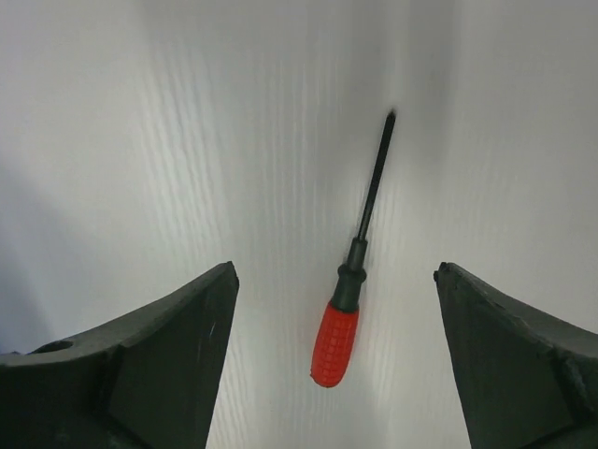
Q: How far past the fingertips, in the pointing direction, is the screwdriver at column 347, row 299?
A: Around 35mm to go.
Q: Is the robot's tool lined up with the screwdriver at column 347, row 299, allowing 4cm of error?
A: No.
